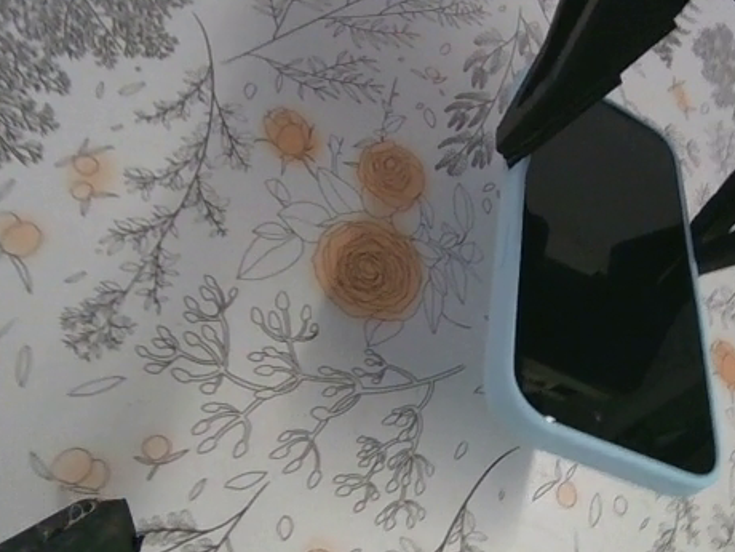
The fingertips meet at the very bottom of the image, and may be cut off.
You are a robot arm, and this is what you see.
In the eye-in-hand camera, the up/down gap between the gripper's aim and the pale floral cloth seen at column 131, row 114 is 1.1 inches up.
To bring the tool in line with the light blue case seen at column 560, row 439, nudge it right.
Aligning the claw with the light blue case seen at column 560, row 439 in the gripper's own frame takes 1.1 inches right and 1.4 inches down.
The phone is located 4.3 inches from the end effector's fingertips.
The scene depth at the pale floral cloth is 8.7 inches.
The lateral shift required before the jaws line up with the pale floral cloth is 4.1 inches left.
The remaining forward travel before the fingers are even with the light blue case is 2.7 inches.
